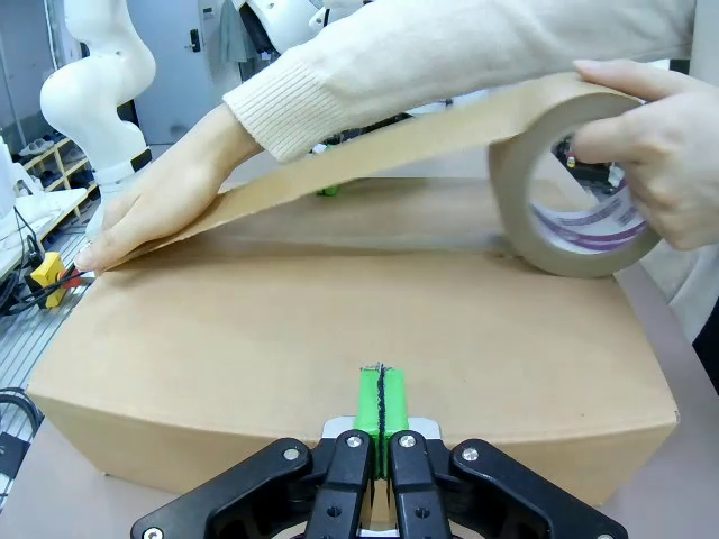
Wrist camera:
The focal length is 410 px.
Q: Depth comparison between point (233, 61) and point (208, 514): which is farther?
A: point (233, 61)
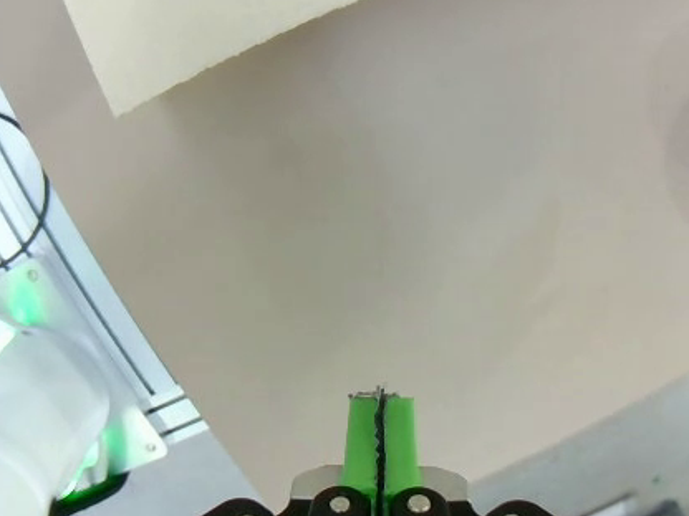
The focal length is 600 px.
Q: Depth comparison between point (671, 417) and point (73, 157): which is farther?
A: point (671, 417)
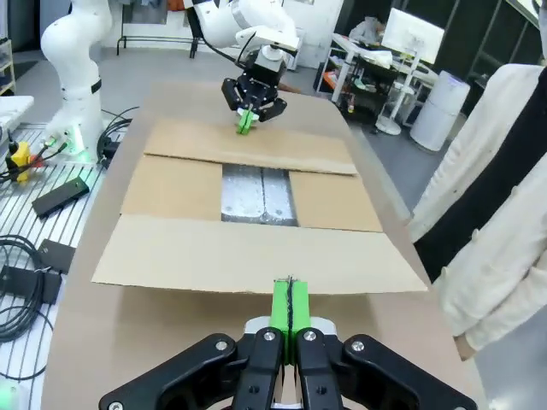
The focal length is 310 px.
Q: Depth comparison between point (45, 115) and point (91, 342): which is farther?
A: point (45, 115)
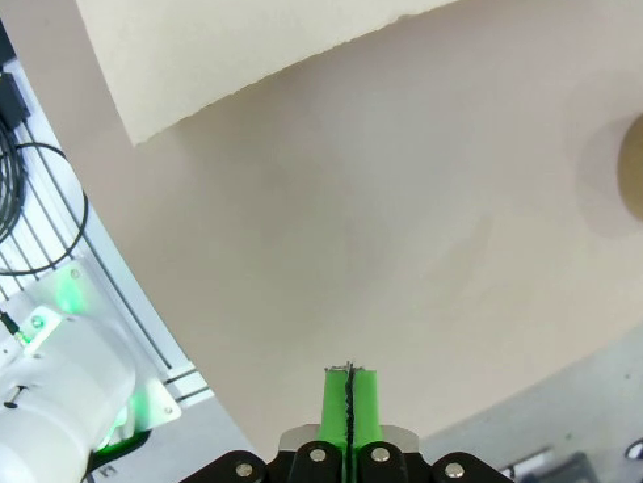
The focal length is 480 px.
Q: Depth comparison between point (139, 13) and point (562, 109): which is farther?
A: point (562, 109)
